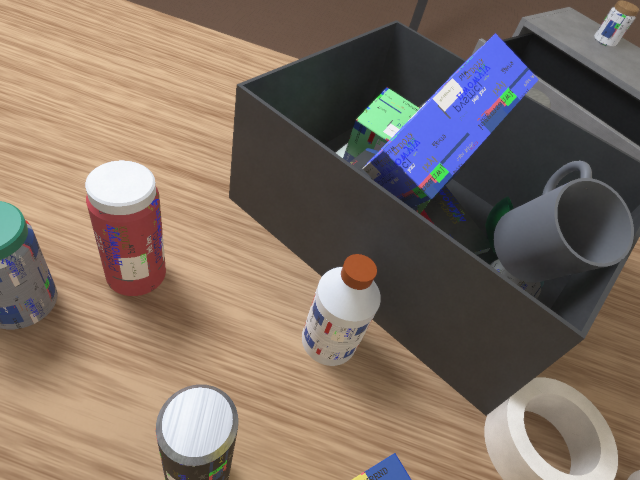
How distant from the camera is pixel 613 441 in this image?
456 millimetres

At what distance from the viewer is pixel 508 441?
1.456 feet

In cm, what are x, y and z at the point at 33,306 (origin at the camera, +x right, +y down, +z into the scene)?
(-26.9, 6.2, 44.7)

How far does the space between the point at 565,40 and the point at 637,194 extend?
85.2 cm

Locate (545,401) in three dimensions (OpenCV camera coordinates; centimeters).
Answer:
(23.2, 16.6, 49.1)

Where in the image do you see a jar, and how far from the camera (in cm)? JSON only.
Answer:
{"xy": [127, 226], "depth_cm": 42.1}

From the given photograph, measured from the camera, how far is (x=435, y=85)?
0.678m

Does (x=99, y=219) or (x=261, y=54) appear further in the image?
(x=261, y=54)

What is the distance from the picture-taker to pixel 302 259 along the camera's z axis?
58.3 centimetres

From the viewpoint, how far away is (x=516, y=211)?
50.8cm

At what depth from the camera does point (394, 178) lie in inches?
19.03

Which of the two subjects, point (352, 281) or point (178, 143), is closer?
point (352, 281)

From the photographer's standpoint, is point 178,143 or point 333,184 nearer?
point 333,184

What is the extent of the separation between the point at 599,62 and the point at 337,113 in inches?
34.33

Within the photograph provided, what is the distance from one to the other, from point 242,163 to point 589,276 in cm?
41.2

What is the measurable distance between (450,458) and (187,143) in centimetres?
51.7

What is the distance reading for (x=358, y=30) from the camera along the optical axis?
236.1 cm

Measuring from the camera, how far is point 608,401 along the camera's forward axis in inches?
21.26
